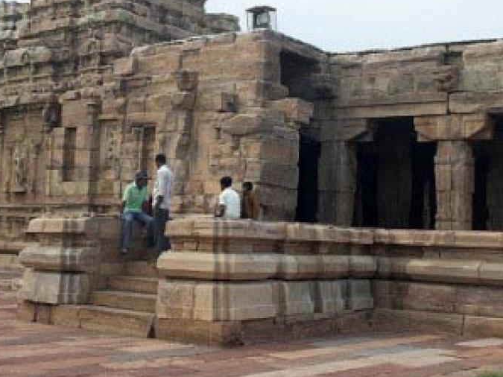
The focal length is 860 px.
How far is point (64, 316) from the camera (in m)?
9.66
